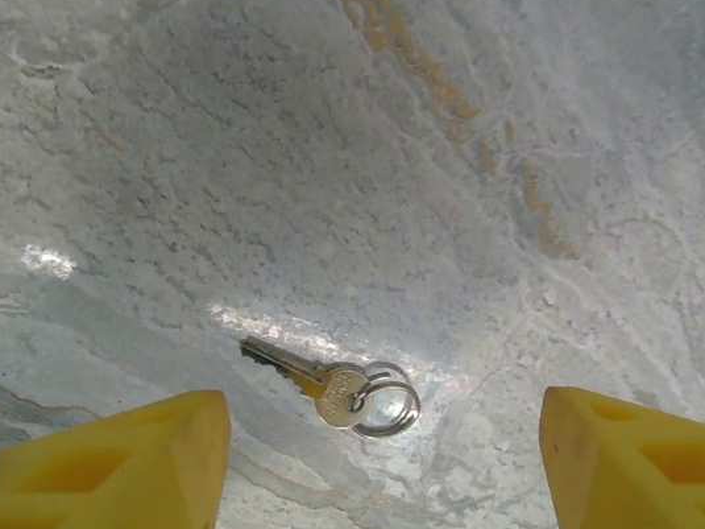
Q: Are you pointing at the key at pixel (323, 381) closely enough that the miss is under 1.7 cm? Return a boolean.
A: False
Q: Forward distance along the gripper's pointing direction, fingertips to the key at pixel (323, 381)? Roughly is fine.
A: 4 cm
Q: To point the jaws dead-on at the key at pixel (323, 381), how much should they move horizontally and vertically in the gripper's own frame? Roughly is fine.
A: 2 cm to the left, 3 cm down
